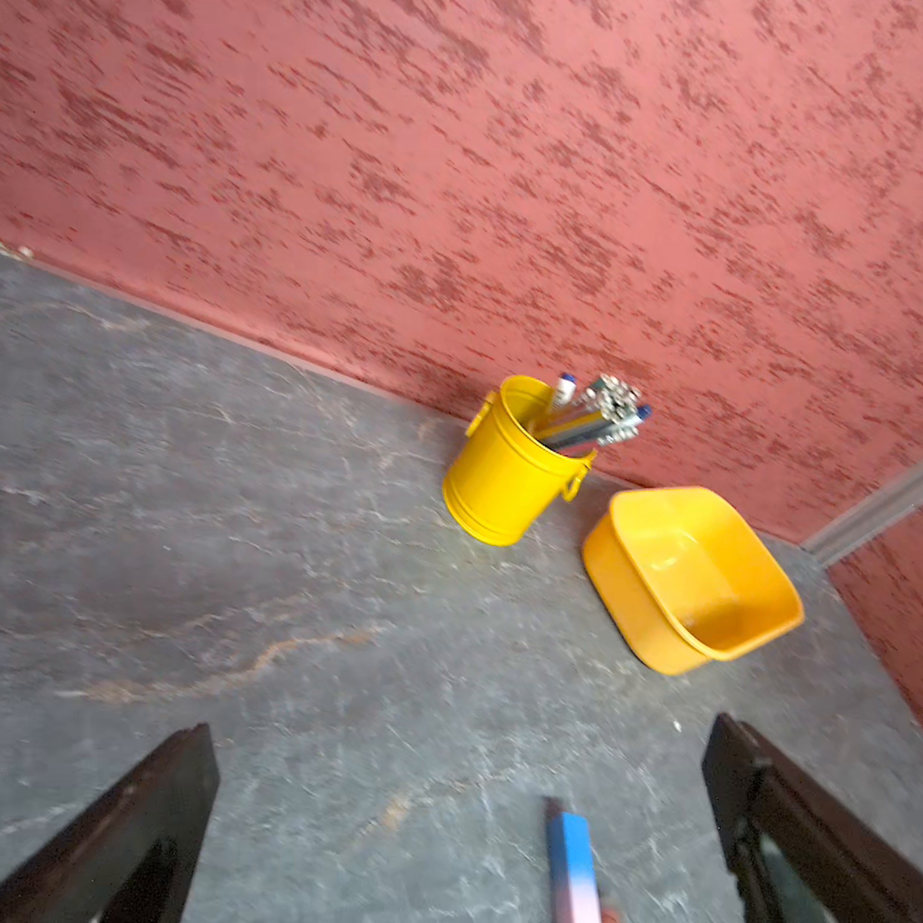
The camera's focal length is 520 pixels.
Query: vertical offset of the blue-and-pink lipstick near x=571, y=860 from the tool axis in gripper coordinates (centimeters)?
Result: down: 25.6
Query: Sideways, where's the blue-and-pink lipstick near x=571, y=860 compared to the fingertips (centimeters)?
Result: right: 6.7
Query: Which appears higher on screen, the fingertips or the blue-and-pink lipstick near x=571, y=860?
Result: the fingertips
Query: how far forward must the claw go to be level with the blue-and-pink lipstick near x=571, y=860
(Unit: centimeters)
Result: 11.4
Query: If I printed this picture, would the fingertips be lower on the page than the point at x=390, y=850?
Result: no
